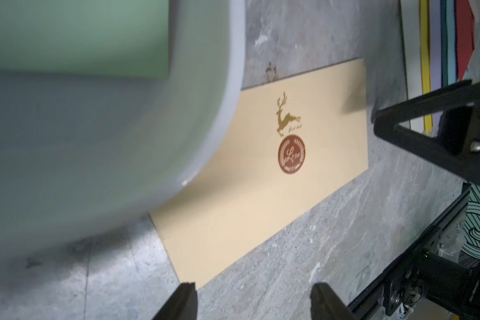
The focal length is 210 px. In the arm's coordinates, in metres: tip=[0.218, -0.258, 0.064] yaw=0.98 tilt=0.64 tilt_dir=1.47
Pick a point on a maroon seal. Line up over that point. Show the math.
Maroon seal: pixel (292, 148)
Where the gripper would land: (205, 236)
Offset right in the image ≈ 0.076 m
Offset up in the image ≈ 0.052 m
Image right, in the arm's axes = (cos(yaw), sin(yaw)) = (cos(0.98), sin(0.98)) = (0.557, 0.830)
Image up, in the arm's axes = (-sin(yaw), cos(yaw)) = (-0.830, 0.557)
Move = offset right * image right + offset up * image up = 0.076 * (0.557, 0.830) + 0.052 * (-0.830, 0.557) = (-0.001, 0.092) m
New position = tip + move = (0.218, -0.258) + (-0.001, 0.092) = (0.217, -0.166) m
Length of the move = sqrt((-0.001)^2 + 0.092^2) = 0.092 m
Already lined up (within 0.02 m)? 0.092 >= 0.02, so no
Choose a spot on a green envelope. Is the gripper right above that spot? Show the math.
Green envelope: pixel (82, 26)
Where the gripper would land: (205, 236)
Offset right in the image ≈ -0.053 m
Offset up in the image ≈ 0.108 m
Image right, in the arm's axes = (cos(yaw), sin(yaw)) = (cos(0.98), sin(0.98)) = (0.557, 0.830)
Image up, in the arm's axes = (-sin(yaw), cos(yaw)) = (-0.830, 0.557)
Move = offset right * image right + offset up * image up = -0.053 * (0.557, 0.830) + 0.108 * (-0.830, 0.557) = (-0.119, 0.016) m
New position = tip + move = (0.218, -0.258) + (-0.119, 0.016) = (0.099, -0.242) m
Length of the move = sqrt((-0.119)^2 + 0.016^2) = 0.120 m
Lined up (within 0.02 m)? 0.120 >= 0.02, so no
